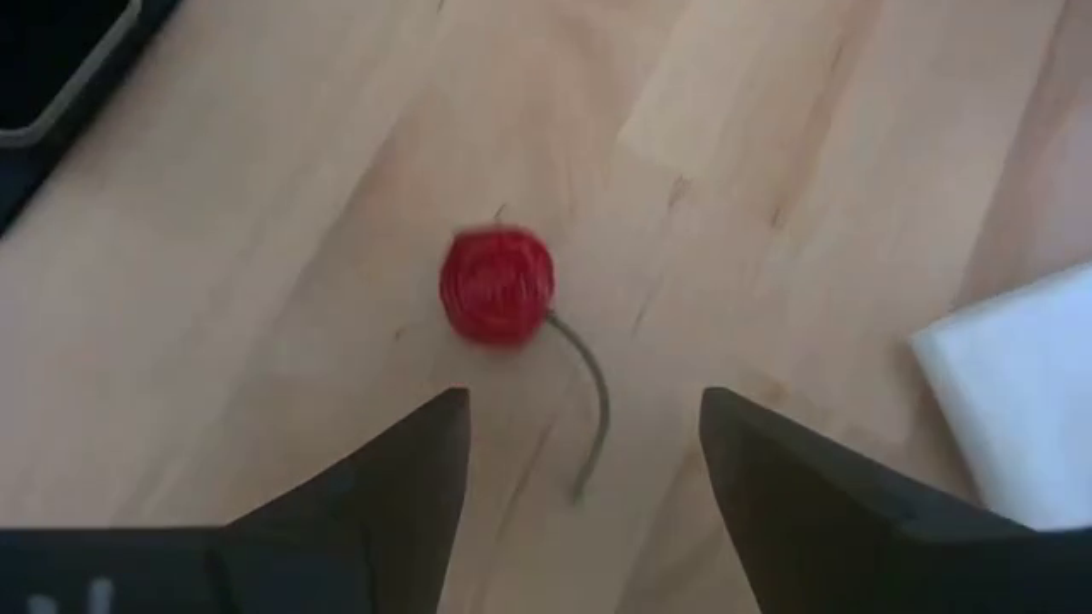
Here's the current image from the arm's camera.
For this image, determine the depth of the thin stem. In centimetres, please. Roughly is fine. 12cm
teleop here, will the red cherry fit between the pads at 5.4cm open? yes
